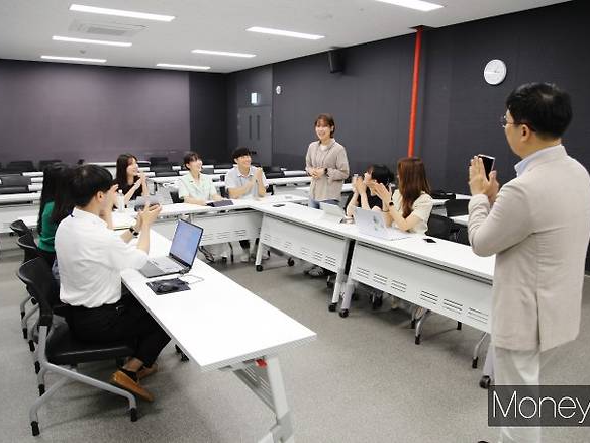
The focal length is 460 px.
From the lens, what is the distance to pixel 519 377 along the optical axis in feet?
5.48

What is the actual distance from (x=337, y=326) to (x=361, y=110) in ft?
17.0

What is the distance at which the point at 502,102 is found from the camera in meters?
5.83

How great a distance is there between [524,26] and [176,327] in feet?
18.1

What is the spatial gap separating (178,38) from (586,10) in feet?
18.7

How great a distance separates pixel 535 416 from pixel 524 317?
437 mm

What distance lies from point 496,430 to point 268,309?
139 cm

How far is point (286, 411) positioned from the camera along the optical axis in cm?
188

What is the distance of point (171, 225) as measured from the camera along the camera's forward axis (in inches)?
190

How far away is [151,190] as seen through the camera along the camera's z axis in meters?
7.22

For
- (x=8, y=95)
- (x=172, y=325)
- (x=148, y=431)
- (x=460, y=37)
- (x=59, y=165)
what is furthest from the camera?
(x=8, y=95)

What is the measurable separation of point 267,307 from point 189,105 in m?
10.8

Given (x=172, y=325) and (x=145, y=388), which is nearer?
(x=172, y=325)

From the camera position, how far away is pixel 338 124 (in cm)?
859

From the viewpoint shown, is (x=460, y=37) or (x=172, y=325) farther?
(x=460, y=37)

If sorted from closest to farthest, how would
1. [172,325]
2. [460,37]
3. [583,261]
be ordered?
[583,261] < [172,325] < [460,37]

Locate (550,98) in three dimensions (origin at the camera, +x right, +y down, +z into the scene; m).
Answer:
(0.81, -0.39, 1.46)

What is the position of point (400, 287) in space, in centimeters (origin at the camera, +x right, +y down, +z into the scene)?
(78, 49, 342)

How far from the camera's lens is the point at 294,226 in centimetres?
461

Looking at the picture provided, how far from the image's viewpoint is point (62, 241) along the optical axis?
7.50 ft

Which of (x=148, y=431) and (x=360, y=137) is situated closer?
(x=148, y=431)

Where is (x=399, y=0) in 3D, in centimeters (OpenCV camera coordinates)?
(118, -248, 519)

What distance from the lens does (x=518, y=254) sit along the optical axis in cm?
157
